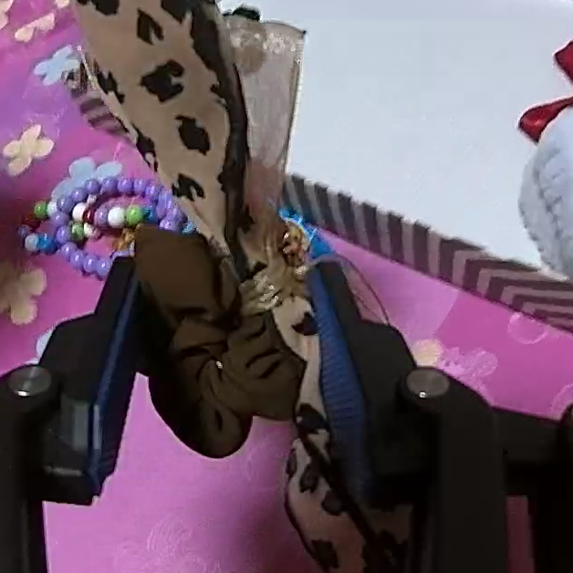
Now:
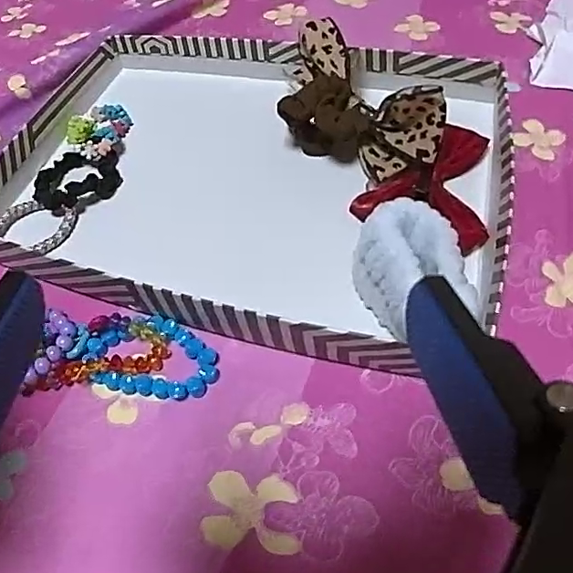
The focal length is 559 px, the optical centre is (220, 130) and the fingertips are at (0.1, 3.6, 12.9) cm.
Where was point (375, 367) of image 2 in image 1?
[529, 311]
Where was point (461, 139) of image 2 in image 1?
out of view
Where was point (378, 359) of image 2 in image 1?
[535, 302]
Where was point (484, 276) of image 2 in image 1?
out of view
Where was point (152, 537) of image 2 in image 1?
[225, 471]
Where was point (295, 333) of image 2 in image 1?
[444, 251]
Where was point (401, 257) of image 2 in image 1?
out of view
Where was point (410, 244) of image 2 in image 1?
out of view
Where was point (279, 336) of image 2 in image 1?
[424, 252]
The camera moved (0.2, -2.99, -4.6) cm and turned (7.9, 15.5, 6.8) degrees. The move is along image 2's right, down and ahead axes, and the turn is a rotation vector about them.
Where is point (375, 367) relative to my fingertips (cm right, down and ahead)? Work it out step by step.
Match in image 1: (529, 311)
Lens distortion: too large to triangulate
Depth by eye ≈ 24.9 cm
Right of the camera ≈ 7.6 cm
Down from the camera ≈ 11.6 cm
From the fingertips = (right, down, depth) - fingertips = (7.6, 11.6, 24.9) - (0.1, 3.6, 12.9) = (7.5, 8.0, 12.0) cm
Between the fingers? no
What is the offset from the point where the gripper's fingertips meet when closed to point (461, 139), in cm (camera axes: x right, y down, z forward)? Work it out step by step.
Match in image 1: out of view, so can't triangulate
Depth by eye ≈ 34.4 cm
Right of the camera ≈ 15.8 cm
Down from the camera ≈ 0.5 cm
From the fingertips = (right, down, depth) - fingertips = (15.8, 0.5, 34.4) - (0.1, 3.6, 12.9) = (15.7, -3.1, 21.5) cm
Between the fingers? no
